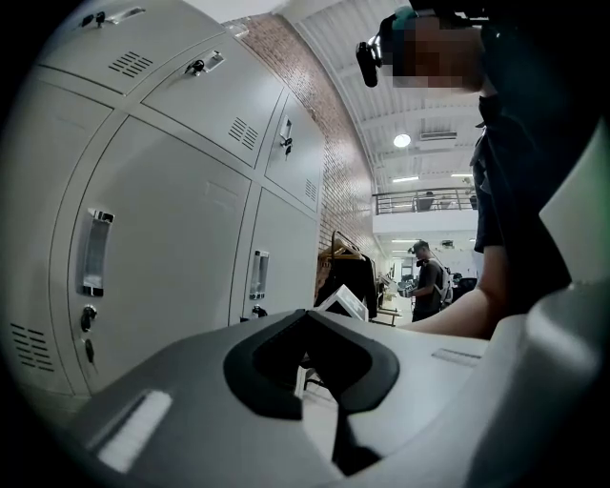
Could you check which is nearer to the camera, the brick wall at (334, 133) or the clothes rack at (348, 273)?
A. the brick wall
B. the clothes rack
B
Identify the one closer to the camera: point (416, 147) or point (234, 242).
A. point (416, 147)
B. point (234, 242)
B
